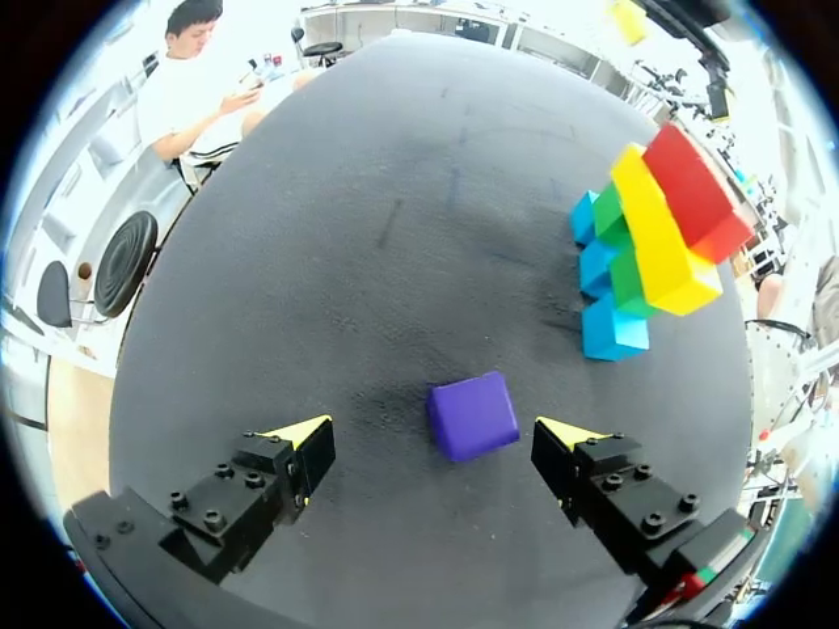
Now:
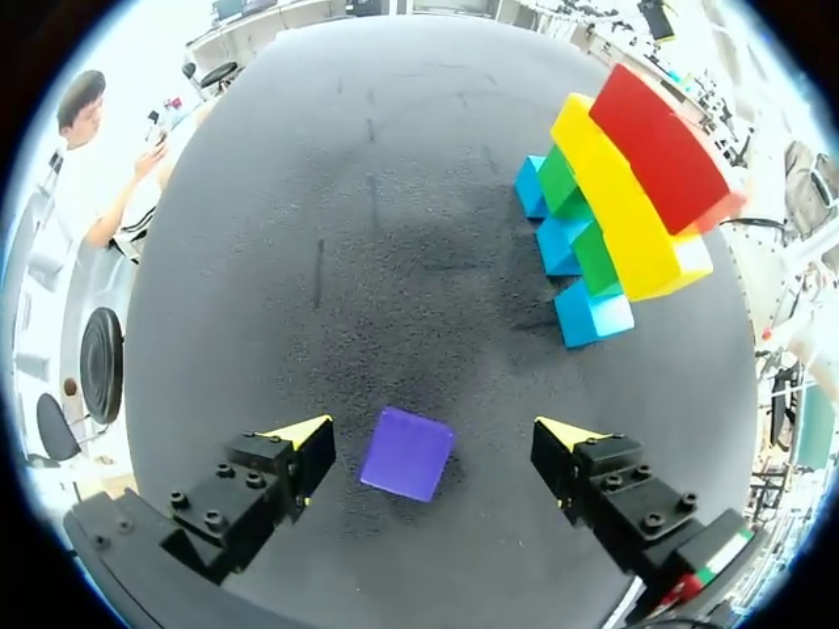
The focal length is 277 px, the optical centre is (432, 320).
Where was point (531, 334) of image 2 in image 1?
[556, 332]
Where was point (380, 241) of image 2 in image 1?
[450, 217]
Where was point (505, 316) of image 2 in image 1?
[537, 309]
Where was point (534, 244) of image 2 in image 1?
[575, 263]
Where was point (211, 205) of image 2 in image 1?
[307, 143]
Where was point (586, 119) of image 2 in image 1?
[638, 162]
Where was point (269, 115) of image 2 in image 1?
[376, 94]
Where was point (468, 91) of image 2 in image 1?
[550, 132]
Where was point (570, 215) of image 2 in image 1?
[612, 242]
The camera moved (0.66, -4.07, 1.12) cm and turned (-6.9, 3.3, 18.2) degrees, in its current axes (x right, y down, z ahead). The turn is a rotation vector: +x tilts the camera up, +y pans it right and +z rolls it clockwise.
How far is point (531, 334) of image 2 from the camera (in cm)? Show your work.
In image 1: (556, 332)
Lens distortion: too large to triangulate
Depth ≈ 14.5 cm
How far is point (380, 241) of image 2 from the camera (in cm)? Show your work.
In image 1: (450, 217)
Lens distortion: small
Without the rotation = (450, 217) rotated by (6.9, -3.3, -18.2) degrees = (394, 179)
Disparity in y = 179 - 241 = -62 px
Pixels from centre = 179 - 320 = -141 px
Depth = (focal length × move down - pixels from centre × move ahead) / disparity = (277 × (-4.07) - (-141) × 1.12) / (-62) = (-1127.39 - (-157.92)) / (-62) = -969.47 / (-62) = 15.6 cm
